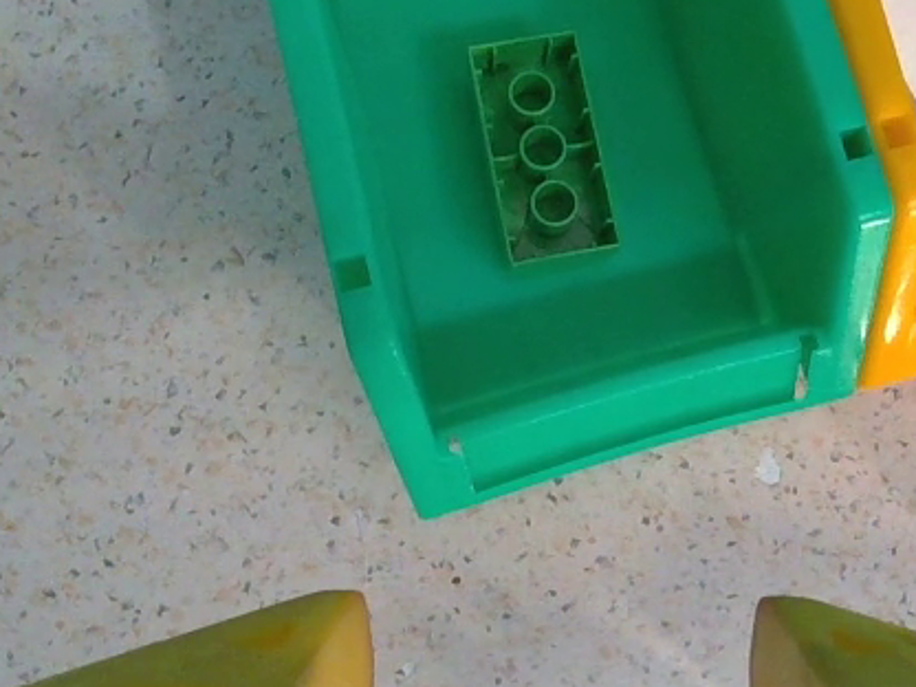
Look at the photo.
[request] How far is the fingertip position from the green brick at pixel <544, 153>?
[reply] 17.3 cm.
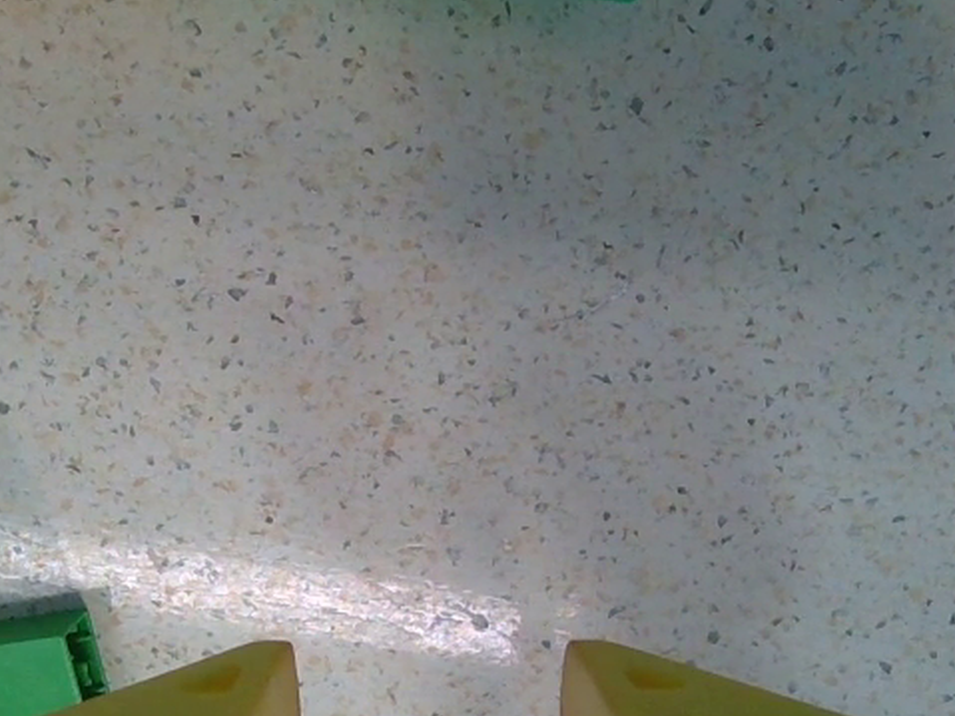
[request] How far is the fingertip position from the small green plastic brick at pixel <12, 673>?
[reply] 16.0 cm.
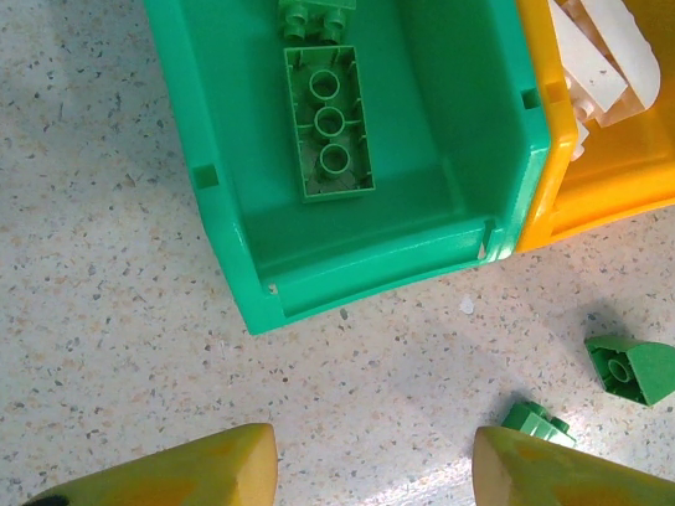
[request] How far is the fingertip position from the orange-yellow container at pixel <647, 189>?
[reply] 19.6 cm.
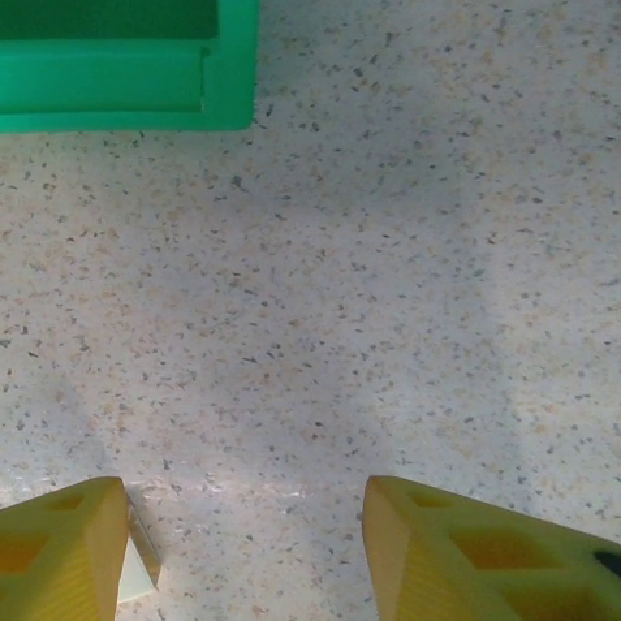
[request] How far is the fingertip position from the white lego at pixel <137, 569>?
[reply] 13.1 cm.
